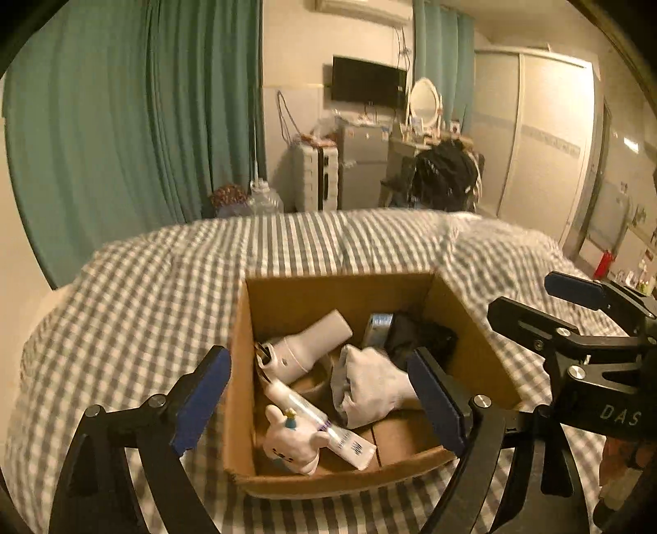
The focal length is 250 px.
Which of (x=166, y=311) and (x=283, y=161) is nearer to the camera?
(x=166, y=311)

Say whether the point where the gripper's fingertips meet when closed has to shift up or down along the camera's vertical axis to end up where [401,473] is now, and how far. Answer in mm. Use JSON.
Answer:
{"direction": "down", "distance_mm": 87}

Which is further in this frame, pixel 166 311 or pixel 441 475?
pixel 166 311

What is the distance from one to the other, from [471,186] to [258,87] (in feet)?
5.748

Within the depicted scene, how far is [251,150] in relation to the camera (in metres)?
1.928

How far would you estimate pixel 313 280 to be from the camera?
9.78 inches

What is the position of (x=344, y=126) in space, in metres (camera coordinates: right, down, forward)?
(0.183, -1.150, 1.611)

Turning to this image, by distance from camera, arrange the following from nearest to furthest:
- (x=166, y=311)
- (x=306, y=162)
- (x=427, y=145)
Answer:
(x=166, y=311)
(x=306, y=162)
(x=427, y=145)

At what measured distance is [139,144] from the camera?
1.243 meters

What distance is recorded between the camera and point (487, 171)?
2131 mm

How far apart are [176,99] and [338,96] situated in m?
1.362

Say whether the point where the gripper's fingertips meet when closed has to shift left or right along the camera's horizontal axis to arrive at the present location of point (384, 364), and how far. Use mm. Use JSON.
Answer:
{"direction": "right", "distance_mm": 64}

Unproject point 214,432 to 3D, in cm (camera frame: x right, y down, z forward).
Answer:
(-9.5, 13.7, 18.6)

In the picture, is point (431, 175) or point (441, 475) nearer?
point (441, 475)

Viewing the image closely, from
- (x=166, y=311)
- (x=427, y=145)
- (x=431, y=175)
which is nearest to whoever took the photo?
(x=166, y=311)

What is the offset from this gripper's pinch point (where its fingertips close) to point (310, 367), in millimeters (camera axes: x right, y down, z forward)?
(-10, 54, 121)

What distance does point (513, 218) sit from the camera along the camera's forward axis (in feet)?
6.401

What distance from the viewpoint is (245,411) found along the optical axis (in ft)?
0.576

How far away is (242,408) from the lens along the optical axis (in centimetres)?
16.5

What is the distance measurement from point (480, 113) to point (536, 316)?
312.2cm

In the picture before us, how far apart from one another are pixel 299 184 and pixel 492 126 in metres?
2.195

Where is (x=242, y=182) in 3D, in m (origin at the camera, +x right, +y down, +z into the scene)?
(-0.698, -0.894, 2.091)

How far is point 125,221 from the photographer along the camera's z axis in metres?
1.036

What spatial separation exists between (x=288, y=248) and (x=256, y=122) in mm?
1904

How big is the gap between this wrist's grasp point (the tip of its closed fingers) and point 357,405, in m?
0.101

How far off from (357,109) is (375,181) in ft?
2.375

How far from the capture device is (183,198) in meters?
1.922
